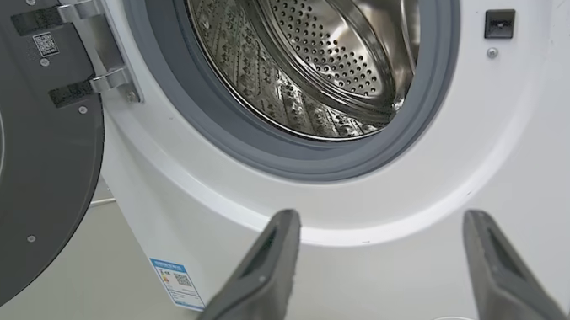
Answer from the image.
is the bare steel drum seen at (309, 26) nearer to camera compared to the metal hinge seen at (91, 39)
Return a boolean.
false
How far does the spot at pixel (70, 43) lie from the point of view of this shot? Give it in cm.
approx. 48.7 cm
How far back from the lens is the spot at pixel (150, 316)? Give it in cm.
approx. 80.6 cm
